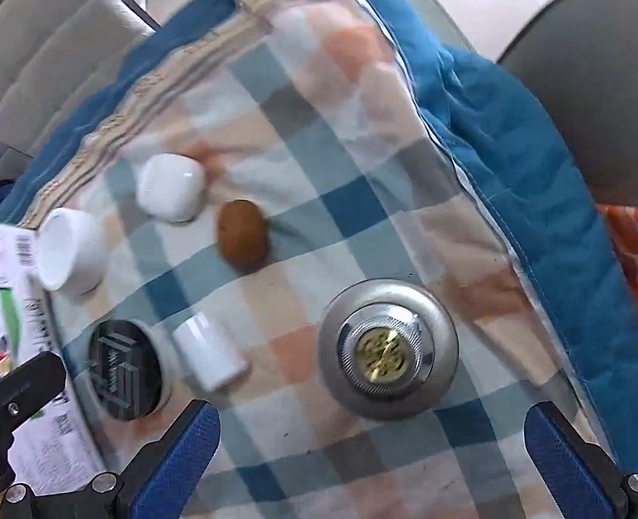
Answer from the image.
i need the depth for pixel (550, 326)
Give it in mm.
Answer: 161
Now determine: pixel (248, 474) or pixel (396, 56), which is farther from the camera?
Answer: pixel (248, 474)
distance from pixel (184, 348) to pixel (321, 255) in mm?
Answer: 104
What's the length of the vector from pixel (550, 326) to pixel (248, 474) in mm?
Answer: 218
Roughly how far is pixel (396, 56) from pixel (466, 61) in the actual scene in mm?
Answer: 87
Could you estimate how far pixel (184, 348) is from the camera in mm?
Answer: 216
